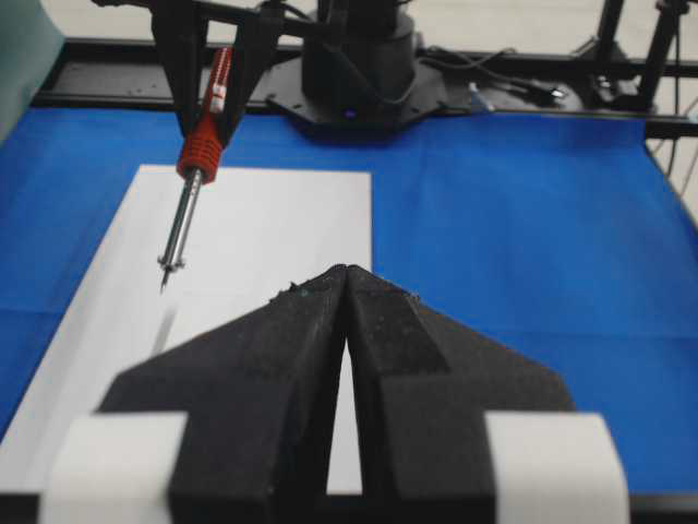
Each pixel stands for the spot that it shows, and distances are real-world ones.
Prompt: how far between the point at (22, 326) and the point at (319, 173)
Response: 26.5cm

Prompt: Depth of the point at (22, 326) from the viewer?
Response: 41.9cm

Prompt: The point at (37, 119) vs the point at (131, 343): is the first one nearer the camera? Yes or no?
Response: No

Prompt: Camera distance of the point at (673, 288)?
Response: 46.7cm

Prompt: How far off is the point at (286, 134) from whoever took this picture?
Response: 63.5cm

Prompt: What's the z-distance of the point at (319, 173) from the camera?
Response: 58.2cm

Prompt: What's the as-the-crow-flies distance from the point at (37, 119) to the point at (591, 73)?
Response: 57.1cm

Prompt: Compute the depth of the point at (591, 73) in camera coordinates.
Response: 74.9cm

